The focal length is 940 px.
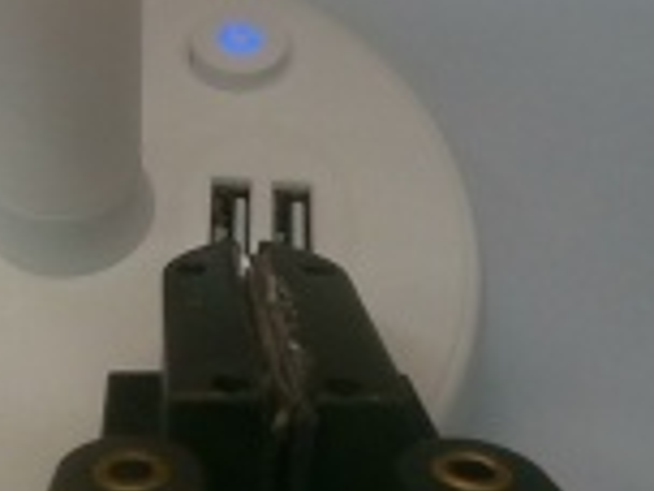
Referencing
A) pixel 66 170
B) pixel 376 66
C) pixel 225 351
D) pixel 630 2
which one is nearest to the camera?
pixel 225 351

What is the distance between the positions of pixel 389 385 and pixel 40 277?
0.193 feet

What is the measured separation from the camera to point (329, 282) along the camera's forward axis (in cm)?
9.6

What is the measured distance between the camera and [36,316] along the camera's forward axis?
0.381ft

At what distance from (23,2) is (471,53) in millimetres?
131

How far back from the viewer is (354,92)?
0.150 m

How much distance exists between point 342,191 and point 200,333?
0.186 ft

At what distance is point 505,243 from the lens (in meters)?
0.175

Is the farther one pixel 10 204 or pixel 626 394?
pixel 626 394

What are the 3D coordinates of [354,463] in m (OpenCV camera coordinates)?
(0.002, 0.018, 0.077)

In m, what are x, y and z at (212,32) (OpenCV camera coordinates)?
(-0.018, -0.034, 0.149)

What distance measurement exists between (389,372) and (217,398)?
0.051 feet

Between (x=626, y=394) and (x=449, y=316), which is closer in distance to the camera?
(x=449, y=316)

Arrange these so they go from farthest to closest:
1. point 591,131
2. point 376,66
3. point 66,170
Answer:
point 591,131 → point 376,66 → point 66,170

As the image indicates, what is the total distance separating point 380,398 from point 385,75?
8.5 centimetres

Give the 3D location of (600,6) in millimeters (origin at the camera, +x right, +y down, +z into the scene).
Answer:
(57, -51, 216)

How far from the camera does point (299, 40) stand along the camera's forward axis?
155 millimetres

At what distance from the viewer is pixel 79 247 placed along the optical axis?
0.118m

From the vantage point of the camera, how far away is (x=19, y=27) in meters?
0.089

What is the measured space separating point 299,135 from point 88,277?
40 mm

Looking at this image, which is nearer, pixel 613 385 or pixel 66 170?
pixel 66 170

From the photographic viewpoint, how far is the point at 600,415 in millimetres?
159

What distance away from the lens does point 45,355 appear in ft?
0.372
